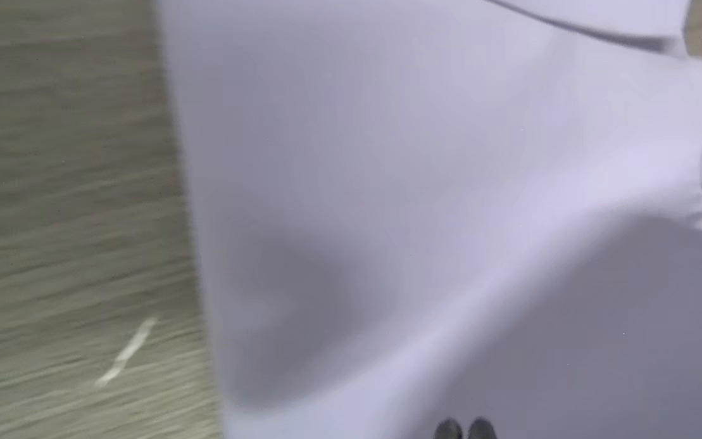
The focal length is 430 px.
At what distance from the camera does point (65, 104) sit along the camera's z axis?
0.153 m

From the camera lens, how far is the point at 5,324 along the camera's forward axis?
0.155m

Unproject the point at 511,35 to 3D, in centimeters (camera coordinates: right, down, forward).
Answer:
(5.4, -5.8, 13.4)

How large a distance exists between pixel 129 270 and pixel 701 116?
0.205 metres

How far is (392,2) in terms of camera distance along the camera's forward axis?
13.8 centimetres

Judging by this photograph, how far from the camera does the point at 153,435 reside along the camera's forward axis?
0.157 meters

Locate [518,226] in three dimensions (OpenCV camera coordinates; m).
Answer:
(0.055, 0.002, 0.130)

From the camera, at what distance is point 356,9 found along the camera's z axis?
0.139 meters

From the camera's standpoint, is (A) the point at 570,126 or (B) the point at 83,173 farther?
(B) the point at 83,173

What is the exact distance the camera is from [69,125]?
0.154m

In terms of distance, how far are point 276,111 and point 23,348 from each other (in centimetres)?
9.8

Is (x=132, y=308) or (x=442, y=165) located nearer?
(x=442, y=165)

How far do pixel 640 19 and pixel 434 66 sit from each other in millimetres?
86

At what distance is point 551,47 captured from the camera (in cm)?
13.2

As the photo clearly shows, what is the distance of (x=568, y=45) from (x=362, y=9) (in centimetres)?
7.0

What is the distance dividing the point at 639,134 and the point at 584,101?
0.93 inches

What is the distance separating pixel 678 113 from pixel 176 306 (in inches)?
7.27

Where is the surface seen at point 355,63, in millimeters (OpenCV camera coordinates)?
(3, -47, 139)

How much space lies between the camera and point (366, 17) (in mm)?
139

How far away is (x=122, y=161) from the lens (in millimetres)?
154
